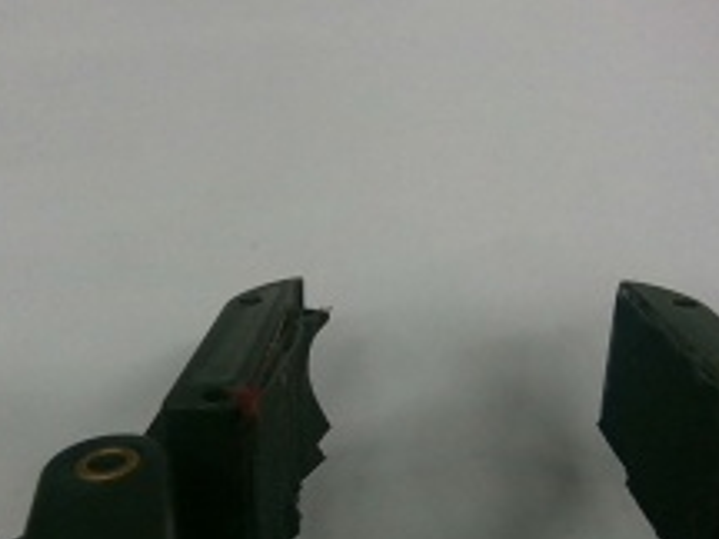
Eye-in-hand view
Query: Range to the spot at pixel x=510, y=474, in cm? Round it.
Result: The depth is 11 cm.
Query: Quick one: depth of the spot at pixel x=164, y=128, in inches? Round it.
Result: The camera is 6 in from the spot at pixel x=164, y=128.
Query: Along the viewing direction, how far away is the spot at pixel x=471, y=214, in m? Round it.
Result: About 0.14 m from the camera.
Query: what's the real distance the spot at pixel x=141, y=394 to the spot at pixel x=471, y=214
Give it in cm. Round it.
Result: The distance is about 7 cm.
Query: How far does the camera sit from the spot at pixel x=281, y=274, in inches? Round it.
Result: 5 in, roughly.
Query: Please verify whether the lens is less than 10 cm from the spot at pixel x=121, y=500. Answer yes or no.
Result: Yes.
